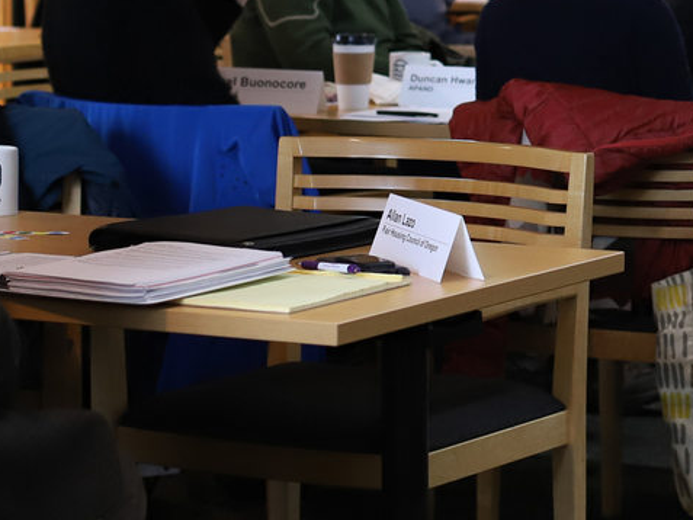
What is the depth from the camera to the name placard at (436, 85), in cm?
407.4
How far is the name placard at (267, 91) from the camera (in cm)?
399.4
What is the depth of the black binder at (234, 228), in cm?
234.2
